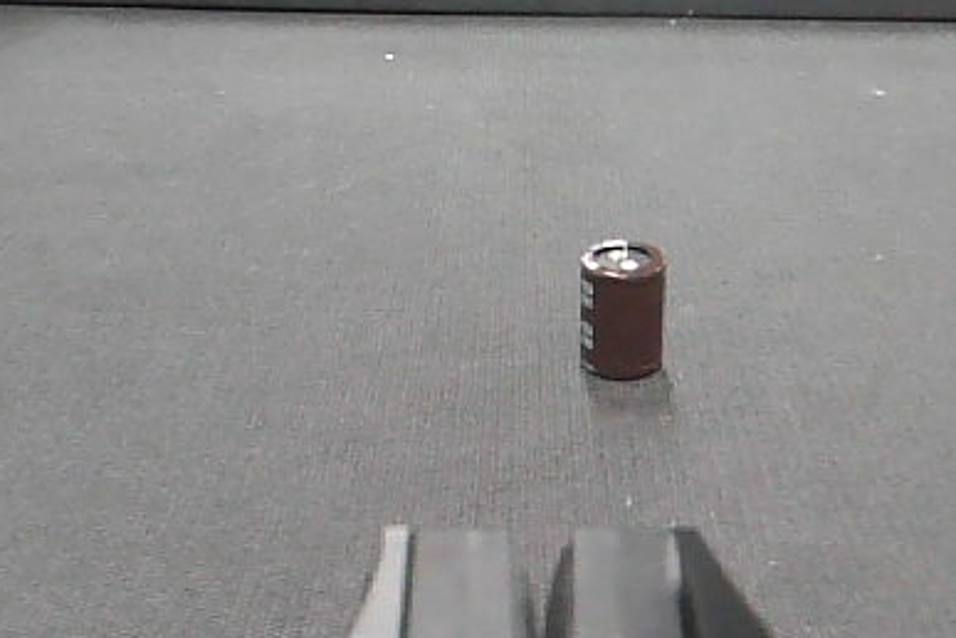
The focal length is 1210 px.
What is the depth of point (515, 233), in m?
0.543
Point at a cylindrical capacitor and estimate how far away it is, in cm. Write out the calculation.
Pixel: (623, 310)
Opposite edges: (623, 241), (623, 382)
Apparent span = 382 - 241 = 141 px
True span ≈ 5.1 cm
Distance from the camera = focal length * true span / apparent span = 1210 * 5.1 / 141 = 43.8 cm
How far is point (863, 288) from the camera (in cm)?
50.0
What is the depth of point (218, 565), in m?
0.341
